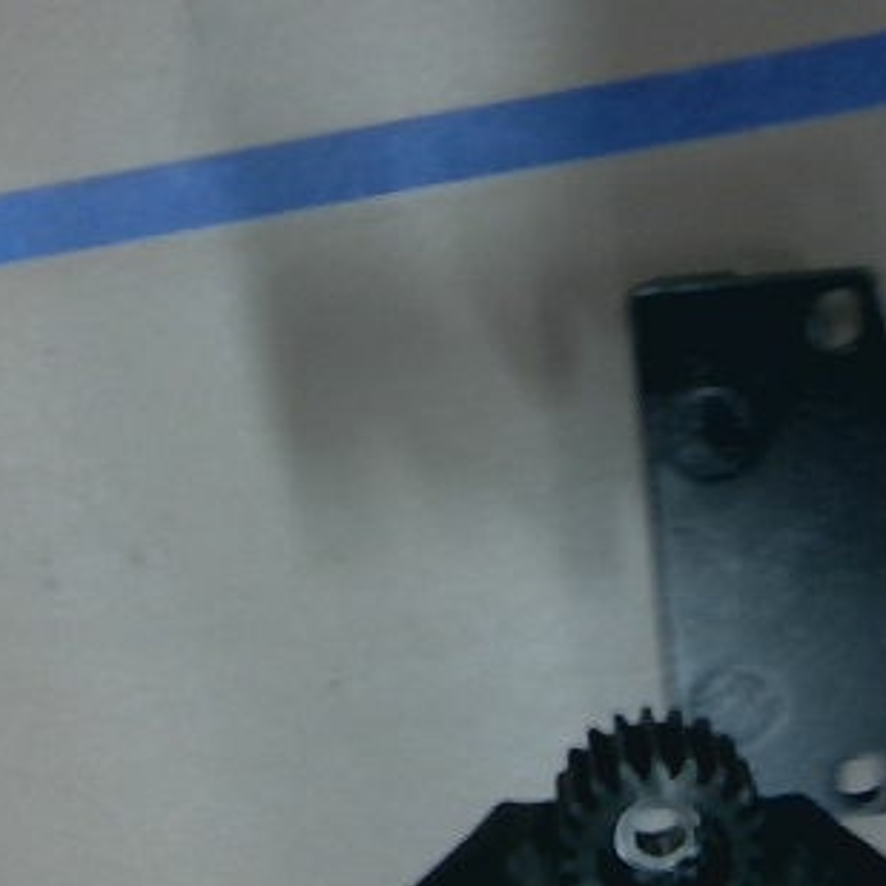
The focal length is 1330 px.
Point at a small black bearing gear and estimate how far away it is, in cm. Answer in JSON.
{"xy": [660, 804], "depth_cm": 14.3}
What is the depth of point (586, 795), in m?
0.146
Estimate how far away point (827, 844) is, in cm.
12.8
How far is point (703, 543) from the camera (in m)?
0.195
